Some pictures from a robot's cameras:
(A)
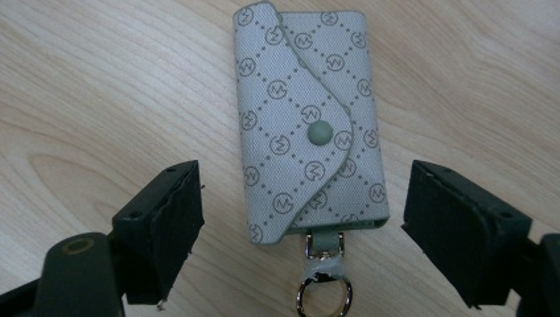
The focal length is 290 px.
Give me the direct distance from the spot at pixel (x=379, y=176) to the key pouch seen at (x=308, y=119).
approximately 4.1 centimetres
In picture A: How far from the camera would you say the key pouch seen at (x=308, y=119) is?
approximately 12.2 centimetres
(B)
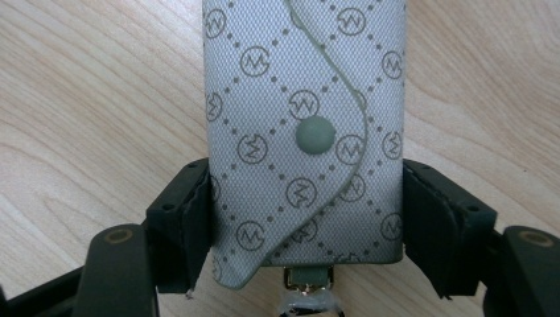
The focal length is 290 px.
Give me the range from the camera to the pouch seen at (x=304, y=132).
approximately 7.5 centimetres
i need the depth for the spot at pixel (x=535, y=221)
approximately 11.6 centimetres
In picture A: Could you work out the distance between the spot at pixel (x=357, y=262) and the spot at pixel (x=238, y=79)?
approximately 10.5 centimetres
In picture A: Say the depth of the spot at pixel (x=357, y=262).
approximately 14.1 centimetres
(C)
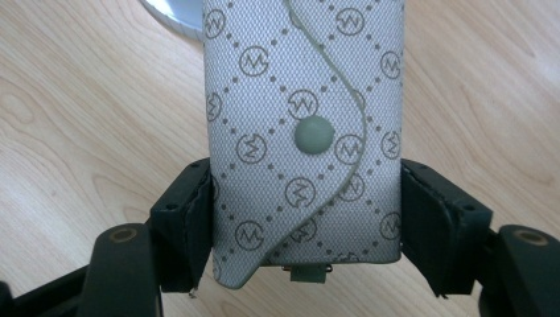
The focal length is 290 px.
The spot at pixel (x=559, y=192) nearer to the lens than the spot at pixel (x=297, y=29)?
no
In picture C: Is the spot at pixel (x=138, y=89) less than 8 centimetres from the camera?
no
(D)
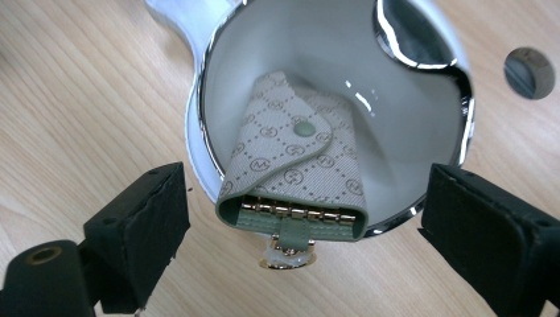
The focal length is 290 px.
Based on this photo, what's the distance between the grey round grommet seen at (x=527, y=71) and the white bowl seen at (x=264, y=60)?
approximately 25.2 centimetres
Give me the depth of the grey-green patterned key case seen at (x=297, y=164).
approximately 12.6 centimetres
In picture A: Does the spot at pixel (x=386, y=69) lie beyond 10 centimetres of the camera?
yes
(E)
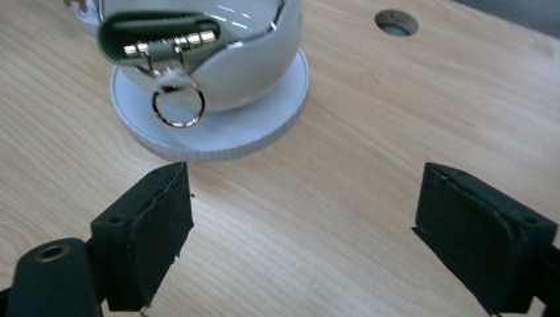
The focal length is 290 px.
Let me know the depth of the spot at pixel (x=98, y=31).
approximately 14.3 centimetres
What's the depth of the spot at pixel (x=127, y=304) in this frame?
approximately 6.8 centimetres
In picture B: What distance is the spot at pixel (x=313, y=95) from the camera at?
approximately 7.5 centimetres
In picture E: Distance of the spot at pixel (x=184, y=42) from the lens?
approximately 14.9 centimetres
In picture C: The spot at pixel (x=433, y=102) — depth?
approximately 20.4 centimetres
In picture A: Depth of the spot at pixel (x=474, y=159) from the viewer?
approximately 15.0 centimetres
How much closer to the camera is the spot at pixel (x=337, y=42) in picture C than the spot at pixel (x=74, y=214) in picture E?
11.8 centimetres
